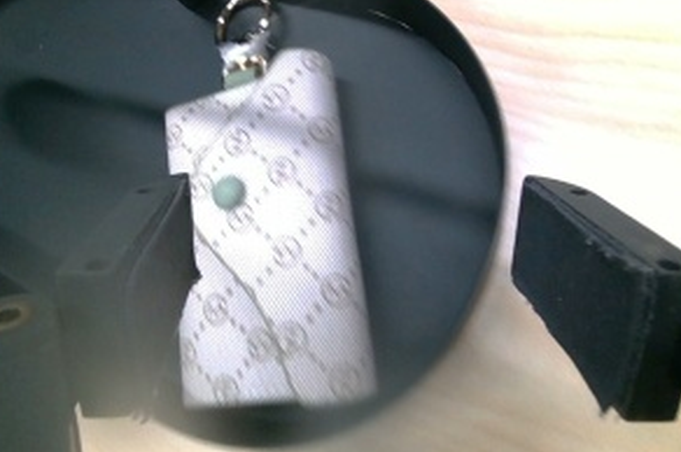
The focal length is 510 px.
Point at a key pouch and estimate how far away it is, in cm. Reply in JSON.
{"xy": [276, 231], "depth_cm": 15.9}
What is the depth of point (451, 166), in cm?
16.0
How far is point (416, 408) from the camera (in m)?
0.150
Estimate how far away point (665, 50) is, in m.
0.149
